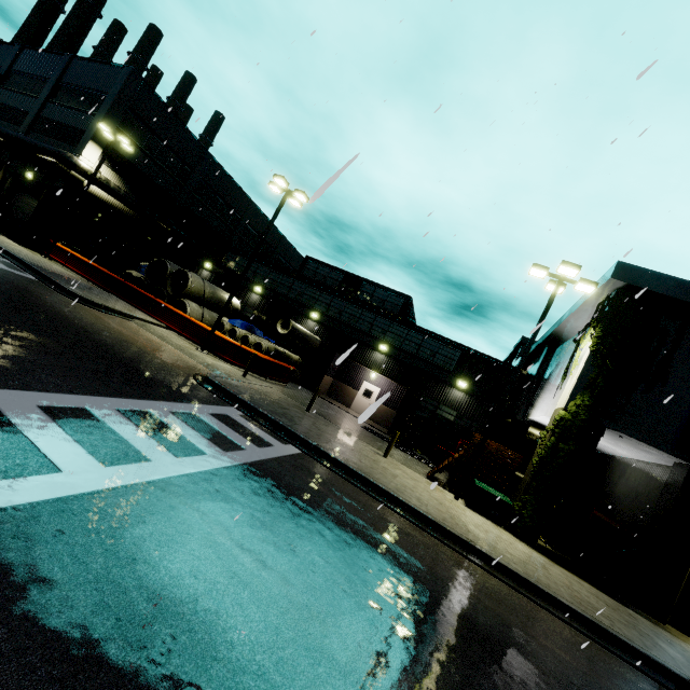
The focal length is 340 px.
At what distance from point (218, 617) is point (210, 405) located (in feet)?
24.2

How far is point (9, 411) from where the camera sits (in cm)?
507

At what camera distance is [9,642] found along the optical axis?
8.03ft

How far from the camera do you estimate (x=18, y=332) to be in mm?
8281

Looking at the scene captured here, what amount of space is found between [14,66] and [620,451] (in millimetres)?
53591

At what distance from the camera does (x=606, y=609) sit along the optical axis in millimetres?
9289

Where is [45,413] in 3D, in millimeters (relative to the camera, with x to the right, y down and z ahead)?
(-4763, 1090, 5492)

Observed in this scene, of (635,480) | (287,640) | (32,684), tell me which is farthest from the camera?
(635,480)

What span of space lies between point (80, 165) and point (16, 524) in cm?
2916

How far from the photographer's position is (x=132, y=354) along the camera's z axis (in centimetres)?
1148

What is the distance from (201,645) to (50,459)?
3139mm

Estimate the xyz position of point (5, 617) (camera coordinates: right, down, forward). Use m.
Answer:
(-2.54, 2.04, 2.58)

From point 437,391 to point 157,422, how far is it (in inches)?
750

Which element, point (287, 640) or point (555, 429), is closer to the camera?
point (287, 640)

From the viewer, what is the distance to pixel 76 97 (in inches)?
1064

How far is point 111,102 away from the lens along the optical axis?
981 inches

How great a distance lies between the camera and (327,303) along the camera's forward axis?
27.3 m

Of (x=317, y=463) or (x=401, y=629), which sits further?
(x=317, y=463)

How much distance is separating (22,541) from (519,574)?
385 inches

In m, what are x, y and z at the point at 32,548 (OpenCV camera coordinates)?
(-2.90, 1.89, 3.21)

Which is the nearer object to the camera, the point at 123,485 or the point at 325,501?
the point at 123,485

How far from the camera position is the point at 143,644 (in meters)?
2.88

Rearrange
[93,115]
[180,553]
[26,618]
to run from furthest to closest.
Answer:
1. [93,115]
2. [180,553]
3. [26,618]
